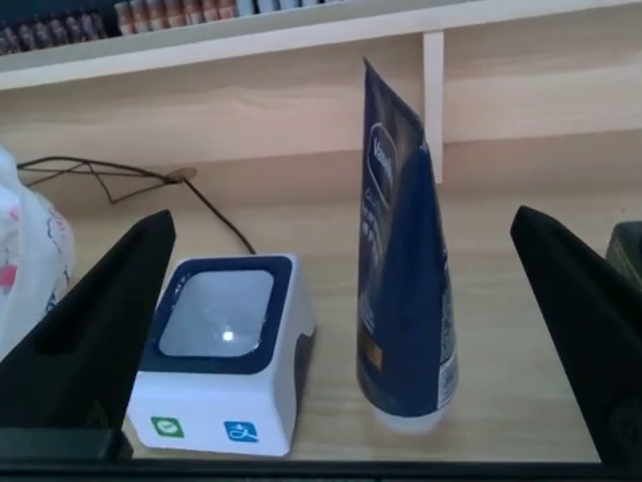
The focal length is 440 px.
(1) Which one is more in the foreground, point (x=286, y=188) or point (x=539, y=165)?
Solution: point (x=539, y=165)
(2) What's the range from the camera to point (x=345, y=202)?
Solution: 0.494 m
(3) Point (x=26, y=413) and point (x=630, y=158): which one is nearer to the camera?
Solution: point (x=26, y=413)
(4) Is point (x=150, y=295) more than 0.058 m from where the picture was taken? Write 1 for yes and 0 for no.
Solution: 1
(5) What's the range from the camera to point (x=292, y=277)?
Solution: 0.287 m
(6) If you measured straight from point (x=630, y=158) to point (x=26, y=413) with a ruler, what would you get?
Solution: 0.537 m
